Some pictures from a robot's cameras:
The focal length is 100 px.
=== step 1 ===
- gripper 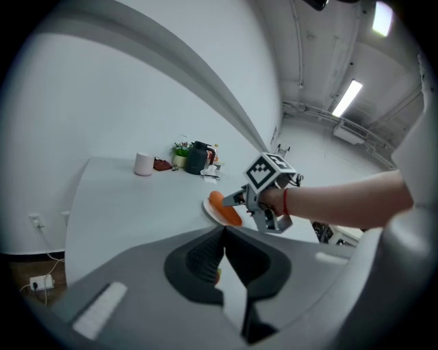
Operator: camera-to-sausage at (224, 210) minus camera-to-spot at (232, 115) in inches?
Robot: -31.2 inches
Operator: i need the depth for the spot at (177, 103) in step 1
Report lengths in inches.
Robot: 23.0 inches
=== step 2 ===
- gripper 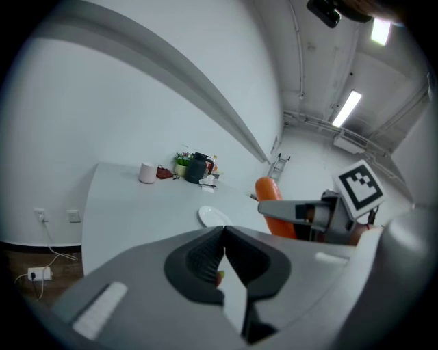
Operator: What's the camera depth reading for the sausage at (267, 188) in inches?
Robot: 7.1 inches
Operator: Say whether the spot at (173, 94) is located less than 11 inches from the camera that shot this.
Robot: No
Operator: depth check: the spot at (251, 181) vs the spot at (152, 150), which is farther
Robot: The spot at (251, 181)
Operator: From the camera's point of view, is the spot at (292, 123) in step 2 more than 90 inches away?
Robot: Yes
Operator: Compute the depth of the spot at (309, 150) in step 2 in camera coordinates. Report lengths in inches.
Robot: 102.8 inches
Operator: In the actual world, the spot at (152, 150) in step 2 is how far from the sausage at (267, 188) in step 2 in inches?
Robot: 28.4 inches
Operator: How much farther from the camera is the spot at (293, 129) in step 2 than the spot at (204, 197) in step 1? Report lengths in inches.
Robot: 99.1 inches
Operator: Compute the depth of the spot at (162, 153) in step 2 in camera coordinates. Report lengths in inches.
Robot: 26.4 inches
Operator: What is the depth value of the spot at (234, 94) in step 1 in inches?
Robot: 30.0 inches
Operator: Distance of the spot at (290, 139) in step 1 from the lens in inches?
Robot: 114.0 inches
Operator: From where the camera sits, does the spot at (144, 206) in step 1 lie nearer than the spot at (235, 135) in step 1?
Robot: Yes
